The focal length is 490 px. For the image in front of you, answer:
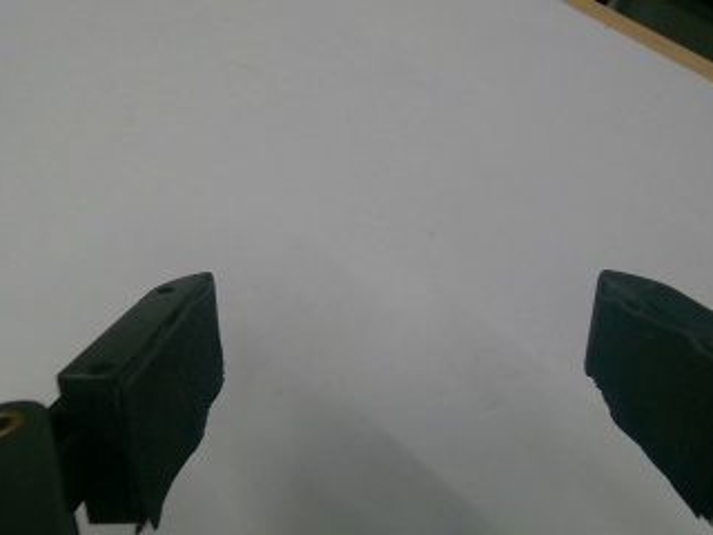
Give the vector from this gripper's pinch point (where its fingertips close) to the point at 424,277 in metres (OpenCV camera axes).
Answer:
(0.014, -0.003, 0.057)

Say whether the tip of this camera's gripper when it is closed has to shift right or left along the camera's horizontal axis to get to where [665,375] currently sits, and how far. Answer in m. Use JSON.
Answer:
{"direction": "right", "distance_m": 0.037}

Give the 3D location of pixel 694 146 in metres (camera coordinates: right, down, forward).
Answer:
(0.188, -0.068, 0.265)

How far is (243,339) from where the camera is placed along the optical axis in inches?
5.56

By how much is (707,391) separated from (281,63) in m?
0.213

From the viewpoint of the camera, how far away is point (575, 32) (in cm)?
32.4

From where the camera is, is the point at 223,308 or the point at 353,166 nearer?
the point at 223,308

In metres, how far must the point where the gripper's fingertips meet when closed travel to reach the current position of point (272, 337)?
0.049

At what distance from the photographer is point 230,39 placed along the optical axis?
0.229 metres

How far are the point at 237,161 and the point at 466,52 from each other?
163 millimetres

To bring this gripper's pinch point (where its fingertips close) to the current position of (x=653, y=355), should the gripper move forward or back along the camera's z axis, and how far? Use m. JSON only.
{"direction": "back", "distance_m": 0.037}

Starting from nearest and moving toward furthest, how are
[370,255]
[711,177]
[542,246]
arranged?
[370,255] → [542,246] → [711,177]

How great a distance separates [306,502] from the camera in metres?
0.120

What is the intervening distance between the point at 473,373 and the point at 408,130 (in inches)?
4.58

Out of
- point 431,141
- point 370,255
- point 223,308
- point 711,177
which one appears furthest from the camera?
point 711,177

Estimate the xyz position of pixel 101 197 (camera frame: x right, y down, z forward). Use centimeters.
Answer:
(-8.4, -2.3, 16.0)

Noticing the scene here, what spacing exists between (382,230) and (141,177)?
0.283 feet

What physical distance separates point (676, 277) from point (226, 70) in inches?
8.34

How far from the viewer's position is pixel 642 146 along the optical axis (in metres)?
0.254

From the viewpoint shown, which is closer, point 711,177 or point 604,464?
point 604,464

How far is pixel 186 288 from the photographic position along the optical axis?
0.282ft

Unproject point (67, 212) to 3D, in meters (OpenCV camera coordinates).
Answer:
(-0.091, -0.017, 0.153)

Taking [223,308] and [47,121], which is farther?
[47,121]

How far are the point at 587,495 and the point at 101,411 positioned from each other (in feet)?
0.431

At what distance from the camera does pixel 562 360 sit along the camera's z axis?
16.2cm

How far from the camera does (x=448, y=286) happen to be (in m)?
0.170

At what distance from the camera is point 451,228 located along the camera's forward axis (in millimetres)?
187
